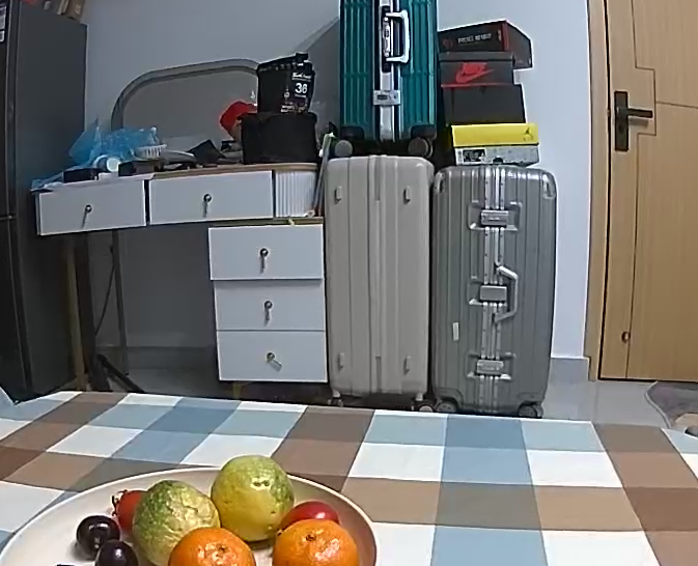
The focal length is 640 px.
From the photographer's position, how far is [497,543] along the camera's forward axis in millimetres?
333

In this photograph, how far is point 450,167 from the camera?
69.93 inches

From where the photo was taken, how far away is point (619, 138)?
2.106 m

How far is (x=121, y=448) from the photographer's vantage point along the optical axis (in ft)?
1.602

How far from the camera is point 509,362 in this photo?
1752mm

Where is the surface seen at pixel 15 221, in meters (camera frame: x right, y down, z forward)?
(-1.120, -0.249, 1.941)

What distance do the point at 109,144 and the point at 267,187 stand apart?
69.3 centimetres

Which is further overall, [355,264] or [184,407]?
[355,264]

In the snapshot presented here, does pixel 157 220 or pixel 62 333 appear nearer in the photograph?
pixel 157 220

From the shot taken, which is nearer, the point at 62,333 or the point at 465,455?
the point at 465,455

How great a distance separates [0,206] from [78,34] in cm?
81.5

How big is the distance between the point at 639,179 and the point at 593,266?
0.368 meters

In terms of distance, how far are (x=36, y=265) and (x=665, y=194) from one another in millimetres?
2234

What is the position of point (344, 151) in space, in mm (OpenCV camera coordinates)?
(-13, -385, 1837)

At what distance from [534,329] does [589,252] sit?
0.607 meters

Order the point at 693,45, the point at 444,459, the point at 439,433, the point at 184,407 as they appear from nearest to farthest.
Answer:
the point at 444,459
the point at 439,433
the point at 184,407
the point at 693,45

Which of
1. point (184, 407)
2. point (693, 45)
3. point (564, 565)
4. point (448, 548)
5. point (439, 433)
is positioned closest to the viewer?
point (564, 565)

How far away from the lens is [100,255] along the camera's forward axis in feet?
7.665

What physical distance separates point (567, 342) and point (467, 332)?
2.208 feet

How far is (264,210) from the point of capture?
6.079ft

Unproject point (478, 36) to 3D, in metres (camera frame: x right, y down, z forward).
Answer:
(0.391, -0.783, 1.863)

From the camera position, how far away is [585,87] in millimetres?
2103

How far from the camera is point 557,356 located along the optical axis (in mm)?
2251
